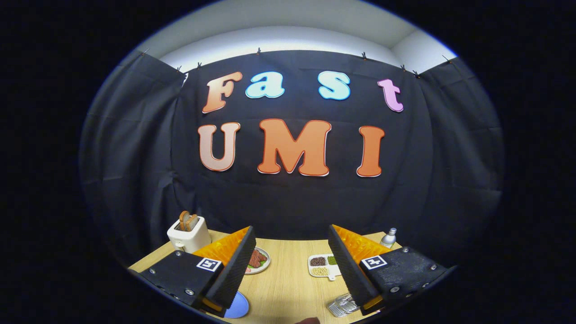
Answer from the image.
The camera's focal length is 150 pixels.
How far is the white divided dish at <322, 266> from me, looking through this camera in centimetres? Answer: 42 centimetres
I'm wondering how far the white divided dish at <322, 266> is from the small silver-capped bottle at <389, 238>. In centimetres, please. Answer: 27 centimetres
I need the actual distance from point <352, 203> to the small round white plate at <267, 262>, not the on-screen one. In centimetres, please. Answer: 51 centimetres
Calculate the distance from the cream-white two-slot toaster at <189, 235> to the pale wooden tabletop at <288, 274>. In centimetres, please. Answer: 38 centimetres
